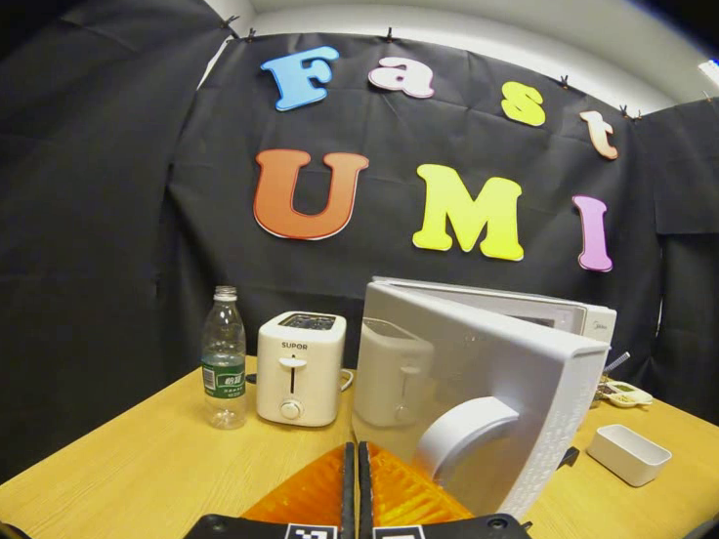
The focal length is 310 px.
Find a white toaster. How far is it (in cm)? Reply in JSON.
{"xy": [302, 334], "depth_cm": 39.8}
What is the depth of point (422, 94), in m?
0.765
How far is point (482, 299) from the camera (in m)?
0.358
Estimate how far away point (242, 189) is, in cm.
71.9
